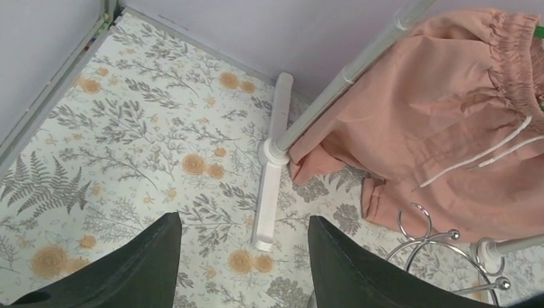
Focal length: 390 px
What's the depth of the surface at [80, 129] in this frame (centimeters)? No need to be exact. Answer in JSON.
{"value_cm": 62}
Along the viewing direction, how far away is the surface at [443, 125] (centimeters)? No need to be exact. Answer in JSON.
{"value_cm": 55}
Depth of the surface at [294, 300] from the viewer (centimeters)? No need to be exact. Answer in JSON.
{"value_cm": 63}
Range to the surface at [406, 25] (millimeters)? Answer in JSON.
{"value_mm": 437}
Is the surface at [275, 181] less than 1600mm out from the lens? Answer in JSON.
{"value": true}
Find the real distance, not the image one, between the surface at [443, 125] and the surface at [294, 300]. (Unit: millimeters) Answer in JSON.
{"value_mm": 350}
